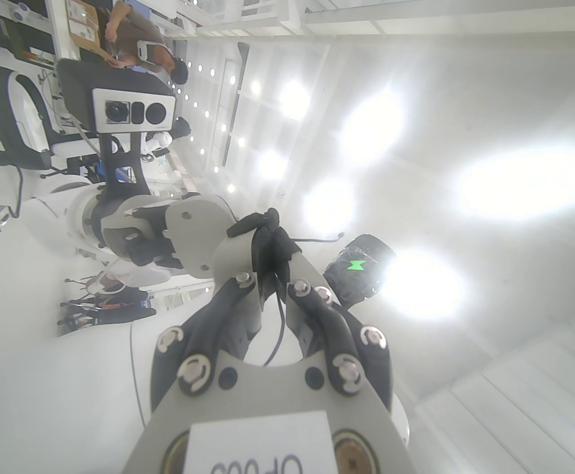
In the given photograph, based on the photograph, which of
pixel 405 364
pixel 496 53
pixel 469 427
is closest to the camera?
pixel 496 53

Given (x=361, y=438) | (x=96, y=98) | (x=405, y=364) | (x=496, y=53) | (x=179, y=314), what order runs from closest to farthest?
1. (x=361, y=438)
2. (x=96, y=98)
3. (x=179, y=314)
4. (x=496, y=53)
5. (x=405, y=364)

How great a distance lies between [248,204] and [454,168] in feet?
13.931

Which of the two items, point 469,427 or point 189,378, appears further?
point 469,427

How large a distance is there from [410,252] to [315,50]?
3164mm

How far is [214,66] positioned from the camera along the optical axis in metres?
5.576

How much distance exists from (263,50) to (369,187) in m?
3.776

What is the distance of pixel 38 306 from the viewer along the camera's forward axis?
171.5 centimetres

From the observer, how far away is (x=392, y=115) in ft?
7.032

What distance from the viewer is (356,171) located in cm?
271.3

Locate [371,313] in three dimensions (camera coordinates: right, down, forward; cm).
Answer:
(132.6, 108.9, 280.2)

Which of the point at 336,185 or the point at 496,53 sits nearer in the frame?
the point at 496,53

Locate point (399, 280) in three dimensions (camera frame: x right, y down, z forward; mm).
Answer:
(1383, 506, 2250)

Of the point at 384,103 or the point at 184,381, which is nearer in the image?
the point at 184,381

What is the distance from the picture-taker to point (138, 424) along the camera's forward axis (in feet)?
0.800

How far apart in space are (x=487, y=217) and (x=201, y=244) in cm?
255.5

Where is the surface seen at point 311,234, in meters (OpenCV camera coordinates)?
(0.614, -0.014, 3.499)

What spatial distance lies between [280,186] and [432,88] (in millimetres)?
2432

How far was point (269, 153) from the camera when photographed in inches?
168.42

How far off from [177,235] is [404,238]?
8.966ft

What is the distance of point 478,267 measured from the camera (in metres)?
1.905

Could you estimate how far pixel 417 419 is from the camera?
230.7 centimetres

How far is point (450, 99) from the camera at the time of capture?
1943mm
